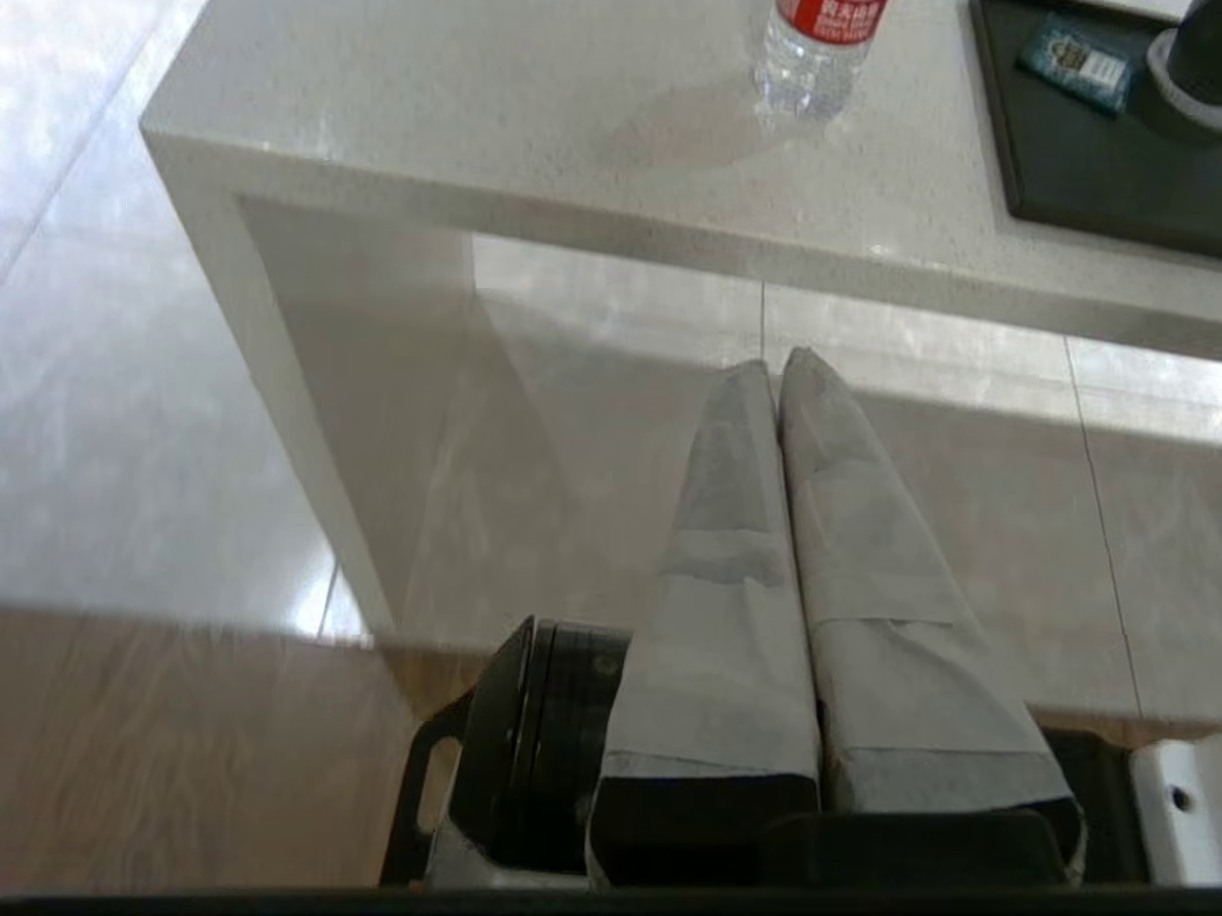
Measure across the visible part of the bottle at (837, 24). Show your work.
True size ≈ 6.0 cm
Edges: (775, 7), (872, 35)
Size in the image = √((872 − 775)² + (35 − 7)²) = 101 px
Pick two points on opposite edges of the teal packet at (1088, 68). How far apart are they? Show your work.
True size ≈ 8.1 cm
Edges: (1032, 39), (1129, 90)
Size in the image = √((1129 − 1032)² + (90 − 39)²) = 110 px
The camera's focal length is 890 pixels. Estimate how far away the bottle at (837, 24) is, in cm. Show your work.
Distance = focal length × true size / size in the image = 890 × 6.0 / 101 = 52.9 cm
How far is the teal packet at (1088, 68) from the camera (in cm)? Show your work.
Distance = focal length × true size / size in the image = 890 × 8.1 / 110 = 65.5 cm
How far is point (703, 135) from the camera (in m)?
0.552
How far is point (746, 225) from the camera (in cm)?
52.0
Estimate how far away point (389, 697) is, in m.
1.237
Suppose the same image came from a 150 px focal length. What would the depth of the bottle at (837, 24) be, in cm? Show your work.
Distance = focal length × true size / size in the image = 150 × 6.0 / 101 = 8.9 cm
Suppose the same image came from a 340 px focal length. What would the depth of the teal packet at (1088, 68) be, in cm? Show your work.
Distance = focal length × true size / size in the image = 340 × 8.1 / 110 = 25.0 cm
